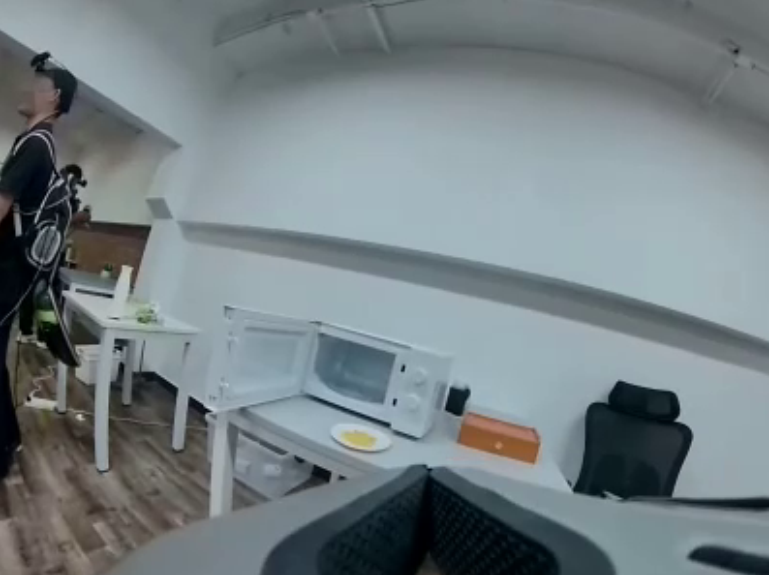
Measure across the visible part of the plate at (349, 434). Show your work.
True span: about 15.1 cm
Edges: (331, 435), (389, 440)
Apparent span = sqrt((389 - 331)^2 + (440 - 435)^2) = 58 px
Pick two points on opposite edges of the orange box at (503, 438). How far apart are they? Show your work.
True span: about 24.5 cm
Edges: (462, 428), (539, 447)
Apparent span = sqrt((539 - 462)^2 + (447 - 428)^2) = 79 px
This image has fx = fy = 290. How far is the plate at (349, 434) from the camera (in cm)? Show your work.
Depth = focal length * true span / apparent span = 290 * 15.1 / 58 = 75.5 cm
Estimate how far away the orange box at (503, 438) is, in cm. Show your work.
Depth = focal length * true span / apparent span = 290 * 24.5 / 79 = 89.9 cm
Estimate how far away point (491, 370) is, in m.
1.566
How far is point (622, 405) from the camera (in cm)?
128.9
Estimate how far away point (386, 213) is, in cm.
162.3
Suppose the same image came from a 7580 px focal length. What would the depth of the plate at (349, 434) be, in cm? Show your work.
Depth = focal length * true span / apparent span = 7580 * 15.1 / 58 = 1973.4 cm
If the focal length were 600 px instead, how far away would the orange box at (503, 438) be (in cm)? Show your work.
Depth = focal length * true span / apparent span = 600 * 24.5 / 79 = 186.1 cm
